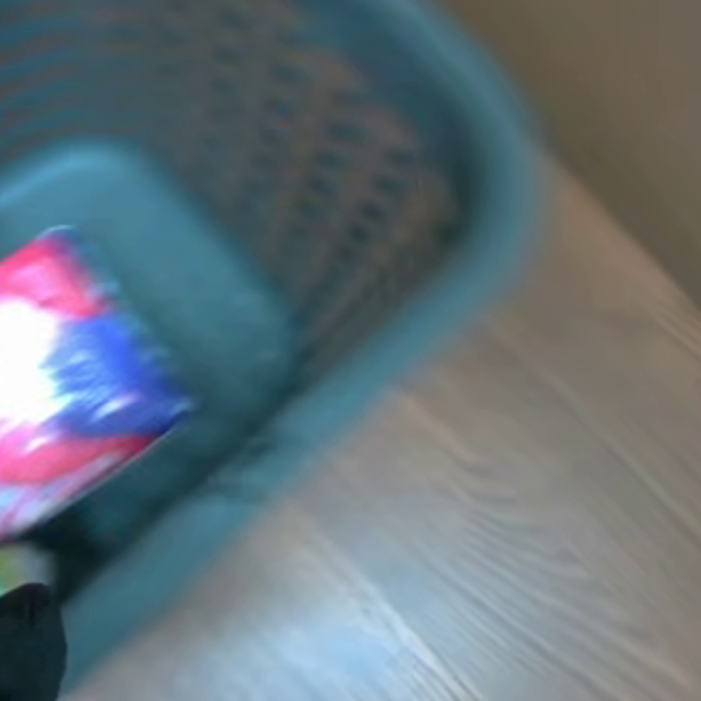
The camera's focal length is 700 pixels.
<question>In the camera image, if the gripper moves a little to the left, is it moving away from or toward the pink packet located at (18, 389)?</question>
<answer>toward</answer>
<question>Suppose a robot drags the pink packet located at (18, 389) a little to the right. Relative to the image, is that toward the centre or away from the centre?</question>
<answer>toward the centre</answer>
